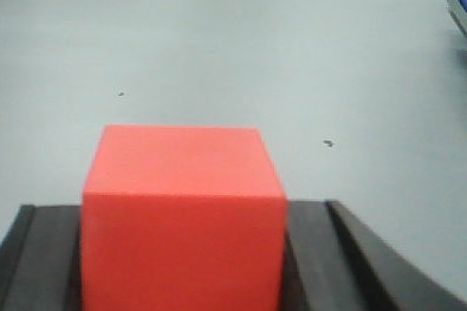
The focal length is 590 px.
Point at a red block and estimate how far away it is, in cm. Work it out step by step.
Pixel: (185, 207)
Endpoints: (81, 244), (283, 248)
Apparent size = √((283 − 81)² + (248 − 244)²) = 202 px
True size ≈ 3.4 cm
Distance = focal length × true size / apparent size = 590 × 3.4 / 202 = 9.9 cm
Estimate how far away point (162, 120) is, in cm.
191.2
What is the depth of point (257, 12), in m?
2.68
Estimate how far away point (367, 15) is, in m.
2.63
